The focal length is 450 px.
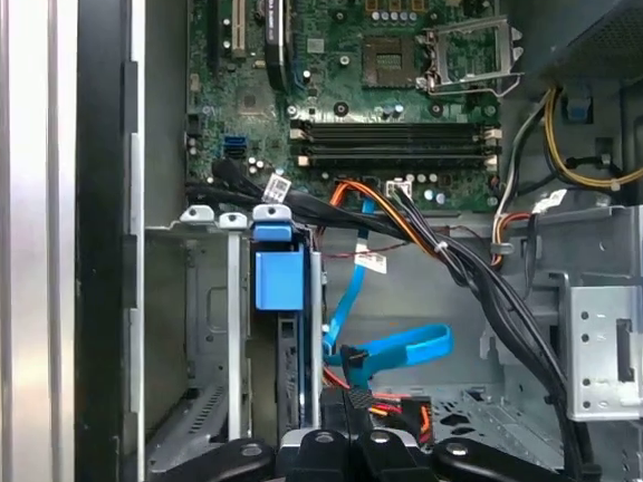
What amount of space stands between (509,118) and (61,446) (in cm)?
45.1

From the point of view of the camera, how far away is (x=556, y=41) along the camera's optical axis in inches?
11.08

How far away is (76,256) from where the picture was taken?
182mm

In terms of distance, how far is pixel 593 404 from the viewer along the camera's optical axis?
200 millimetres

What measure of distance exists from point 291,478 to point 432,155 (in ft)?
0.944

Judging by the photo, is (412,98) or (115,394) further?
(412,98)

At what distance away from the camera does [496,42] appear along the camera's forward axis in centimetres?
34.1

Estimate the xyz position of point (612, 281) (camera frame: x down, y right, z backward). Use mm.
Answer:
(20, 144, -220)

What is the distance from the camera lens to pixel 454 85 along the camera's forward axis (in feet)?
1.134

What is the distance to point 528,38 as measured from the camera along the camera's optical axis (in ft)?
1.036

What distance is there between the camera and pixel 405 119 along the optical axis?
0.347 meters

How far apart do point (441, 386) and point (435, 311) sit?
0.061 meters

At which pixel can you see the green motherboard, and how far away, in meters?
(395, 67), 0.348 meters

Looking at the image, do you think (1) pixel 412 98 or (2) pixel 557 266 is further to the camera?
(1) pixel 412 98

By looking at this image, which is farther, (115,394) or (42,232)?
(42,232)

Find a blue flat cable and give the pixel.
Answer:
(391,352)

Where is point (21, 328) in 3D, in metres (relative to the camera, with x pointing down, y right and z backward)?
(0.071, -0.244, -0.354)

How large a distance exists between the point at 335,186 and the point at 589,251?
175 mm

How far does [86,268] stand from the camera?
18.2 cm
